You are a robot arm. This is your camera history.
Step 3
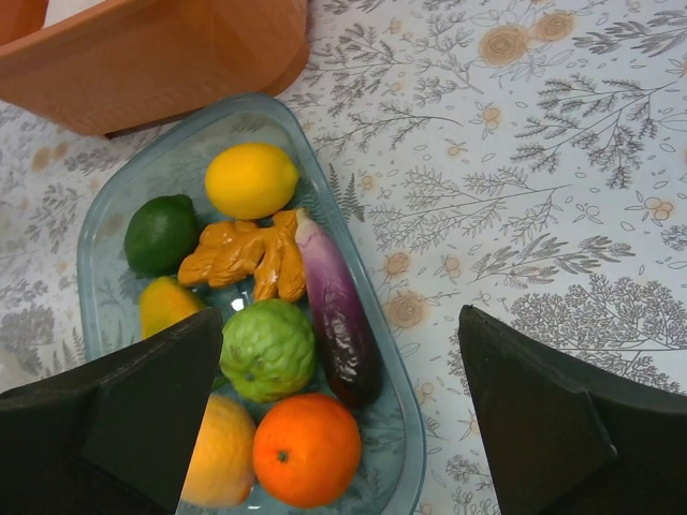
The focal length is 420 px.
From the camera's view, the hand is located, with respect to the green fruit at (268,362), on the right.
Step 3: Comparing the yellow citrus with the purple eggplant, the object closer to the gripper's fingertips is the purple eggplant.
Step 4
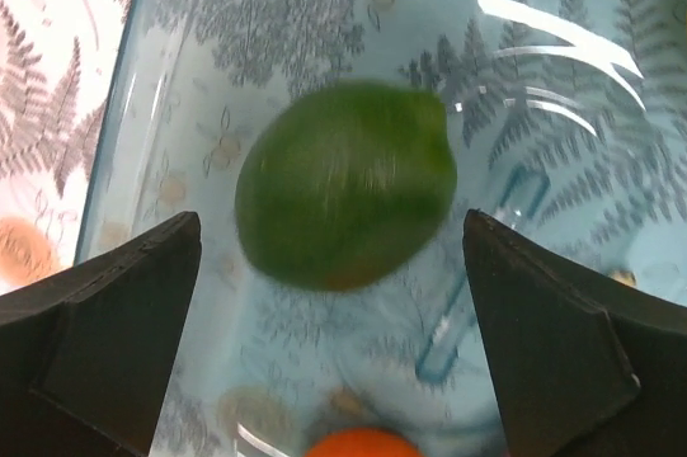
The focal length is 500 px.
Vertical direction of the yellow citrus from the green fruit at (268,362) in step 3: up
